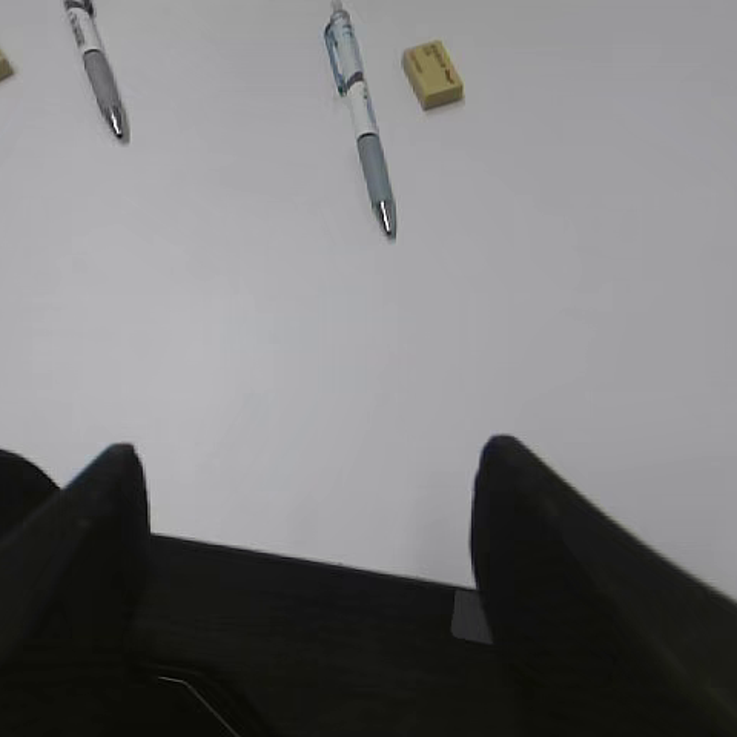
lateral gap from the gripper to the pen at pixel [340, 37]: Right by 2.1cm.
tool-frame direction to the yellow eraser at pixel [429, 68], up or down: Up.
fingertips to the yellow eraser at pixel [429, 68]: 31.5cm.
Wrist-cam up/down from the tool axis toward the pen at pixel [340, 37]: Up.
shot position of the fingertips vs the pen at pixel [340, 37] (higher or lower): Lower.
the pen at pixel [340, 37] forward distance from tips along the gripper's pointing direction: 32.7cm.
